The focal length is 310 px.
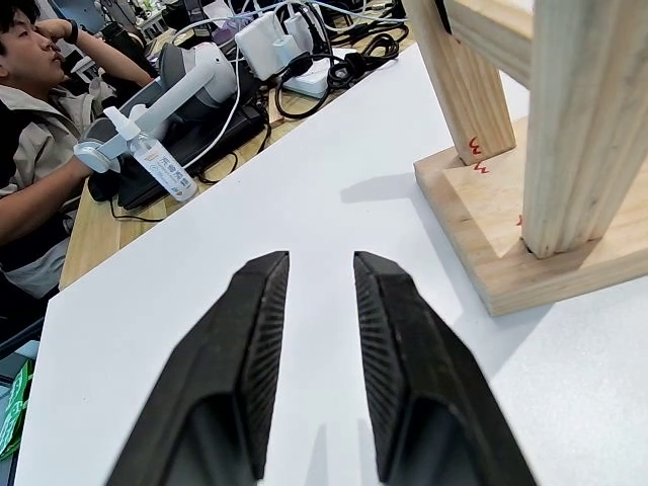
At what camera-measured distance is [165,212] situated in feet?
1.500

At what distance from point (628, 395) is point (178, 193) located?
0.487 m

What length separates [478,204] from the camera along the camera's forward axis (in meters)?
0.211

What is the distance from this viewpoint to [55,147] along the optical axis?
0.749 meters

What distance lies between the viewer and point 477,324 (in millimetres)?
190

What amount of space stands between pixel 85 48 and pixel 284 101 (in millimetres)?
801

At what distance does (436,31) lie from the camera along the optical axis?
176mm

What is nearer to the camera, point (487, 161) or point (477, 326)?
point (477, 326)

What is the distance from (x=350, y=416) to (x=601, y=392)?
12.9 centimetres

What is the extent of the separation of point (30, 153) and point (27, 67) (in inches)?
9.08

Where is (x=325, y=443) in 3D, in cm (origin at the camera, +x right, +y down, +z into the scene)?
(0.2, 11.5, 18.2)

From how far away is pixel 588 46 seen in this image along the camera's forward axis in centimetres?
8.3

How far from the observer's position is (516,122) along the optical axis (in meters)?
0.240

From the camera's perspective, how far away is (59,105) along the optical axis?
0.851 meters

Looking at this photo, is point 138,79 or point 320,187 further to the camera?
point 138,79

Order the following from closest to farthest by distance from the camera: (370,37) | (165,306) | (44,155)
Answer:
1. (165,306)
2. (370,37)
3. (44,155)

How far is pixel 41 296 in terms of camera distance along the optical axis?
78.0 cm

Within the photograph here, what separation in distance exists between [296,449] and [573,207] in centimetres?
19.7

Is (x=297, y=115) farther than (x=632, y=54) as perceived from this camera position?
Yes

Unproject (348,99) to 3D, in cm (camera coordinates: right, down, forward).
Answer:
(3.7, -20.9, 42.5)

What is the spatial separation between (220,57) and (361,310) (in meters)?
0.551

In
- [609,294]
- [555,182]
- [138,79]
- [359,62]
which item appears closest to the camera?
[555,182]

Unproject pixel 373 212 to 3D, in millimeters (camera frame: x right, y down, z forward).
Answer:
(47, -36, 280)
